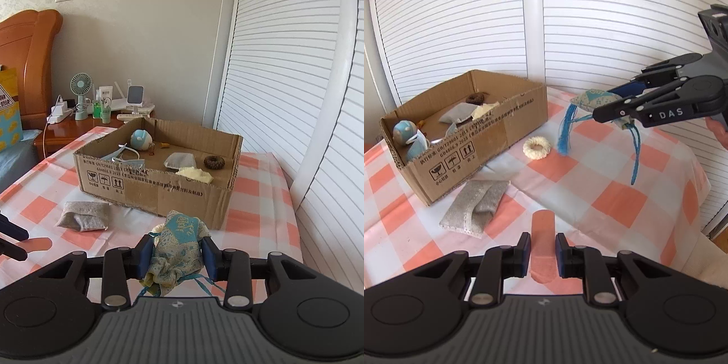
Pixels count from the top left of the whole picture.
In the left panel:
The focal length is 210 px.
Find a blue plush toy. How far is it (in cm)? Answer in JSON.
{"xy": [141, 139], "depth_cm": 43.8}
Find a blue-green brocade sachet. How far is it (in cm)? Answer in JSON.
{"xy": [182, 246], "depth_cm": 13.2}
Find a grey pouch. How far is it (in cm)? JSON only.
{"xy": [180, 161], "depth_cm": 39.5}
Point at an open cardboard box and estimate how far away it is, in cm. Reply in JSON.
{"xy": [156, 190], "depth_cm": 29.4}
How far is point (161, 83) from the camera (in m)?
0.974
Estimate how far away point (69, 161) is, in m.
0.429
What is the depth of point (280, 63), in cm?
48.0
